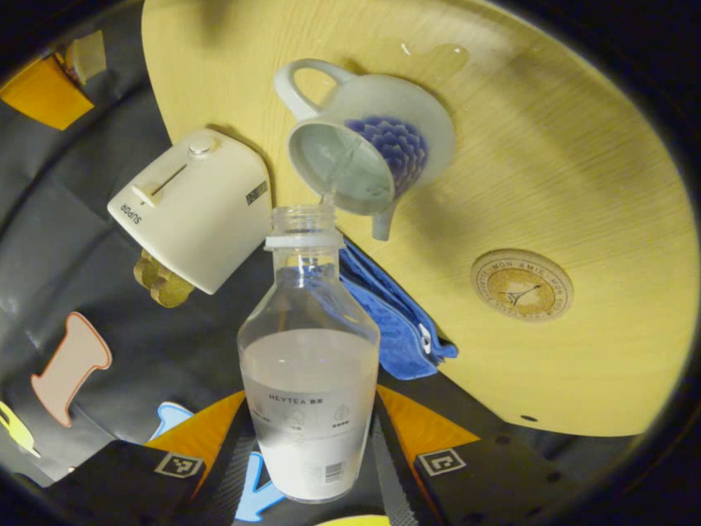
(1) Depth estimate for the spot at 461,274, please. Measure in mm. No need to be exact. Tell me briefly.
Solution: Approximately 281 mm.
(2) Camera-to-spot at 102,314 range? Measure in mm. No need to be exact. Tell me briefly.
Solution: The spot at 102,314 sits about 300 mm away.
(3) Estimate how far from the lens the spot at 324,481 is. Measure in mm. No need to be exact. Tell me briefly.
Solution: Its depth is about 88 mm.
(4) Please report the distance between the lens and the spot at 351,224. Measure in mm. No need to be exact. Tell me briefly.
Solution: Roughly 323 mm.
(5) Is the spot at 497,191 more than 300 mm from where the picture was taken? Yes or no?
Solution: no
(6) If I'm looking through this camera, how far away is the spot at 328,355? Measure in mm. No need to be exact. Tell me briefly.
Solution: Close to 91 mm.
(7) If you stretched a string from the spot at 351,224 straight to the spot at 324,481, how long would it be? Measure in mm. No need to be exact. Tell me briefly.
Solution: The distance is about 295 mm.
